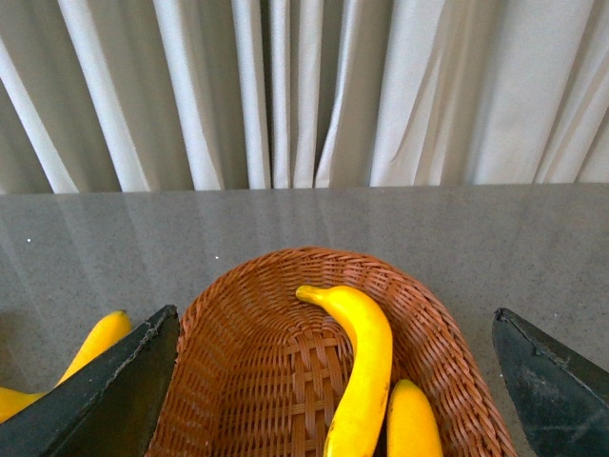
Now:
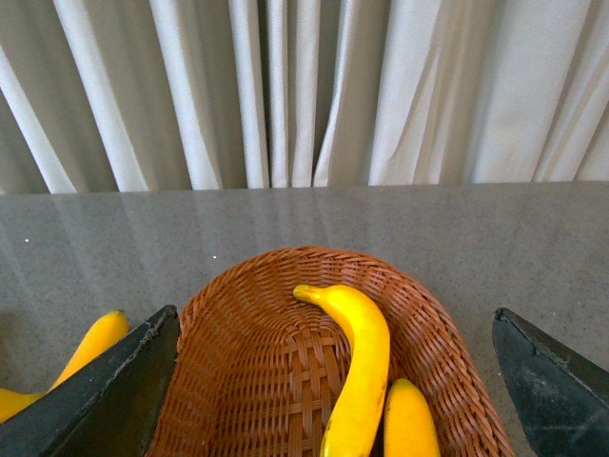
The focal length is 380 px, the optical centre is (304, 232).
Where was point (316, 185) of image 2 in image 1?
[317, 186]
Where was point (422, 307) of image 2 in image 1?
[425, 309]
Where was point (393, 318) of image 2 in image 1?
[395, 319]
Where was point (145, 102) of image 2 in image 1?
[147, 102]
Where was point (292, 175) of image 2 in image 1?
[294, 176]
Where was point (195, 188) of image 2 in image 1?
[197, 188]
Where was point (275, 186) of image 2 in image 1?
[277, 186]
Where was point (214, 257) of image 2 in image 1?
[216, 258]
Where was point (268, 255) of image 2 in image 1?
[271, 256]
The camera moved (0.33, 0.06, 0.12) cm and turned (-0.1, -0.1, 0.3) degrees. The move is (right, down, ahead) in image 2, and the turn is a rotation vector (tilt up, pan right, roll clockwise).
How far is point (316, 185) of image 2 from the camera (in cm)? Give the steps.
In image 1: (317, 186)
Lens distortion: small
Without the rotation = (317, 186) rotated by (0.1, 0.1, -0.3) degrees = (317, 185)
Disparity in x = 317 - 316 = 1 px, too small to triangulate
Estimated depth ~ 66.9 cm
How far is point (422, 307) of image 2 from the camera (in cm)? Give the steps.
In image 1: (425, 309)
Lens distortion: small
Without the rotation = (425, 309) rotated by (0.1, 0.1, -0.3) degrees = (426, 308)
Disparity in x = 426 - 422 = 4 px, too small to triangulate
Estimated depth ~ 33.3 cm
